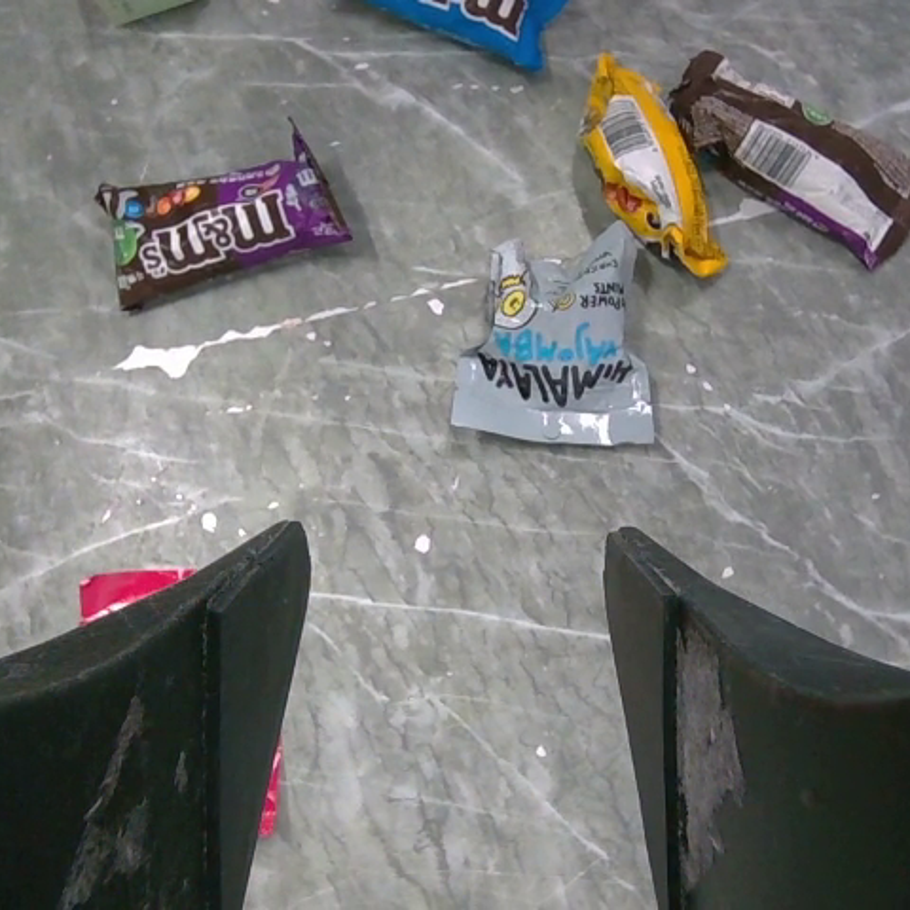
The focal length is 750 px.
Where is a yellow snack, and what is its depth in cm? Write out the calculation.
Pixel: (632, 137)
Endpoints: (605, 186), (689, 152)
Apparent span = √((689 - 605)² + (186 - 152)²) = 91 px
Physical span ≈ 4.0 cm
Distance = focal length · physical span / apparent span = 750 · 4.0 / 91 = 33.0 cm
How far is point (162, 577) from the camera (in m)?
0.32
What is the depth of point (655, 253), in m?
0.36
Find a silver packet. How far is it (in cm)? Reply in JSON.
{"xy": [552, 378], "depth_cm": 32.5}
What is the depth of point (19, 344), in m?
0.35
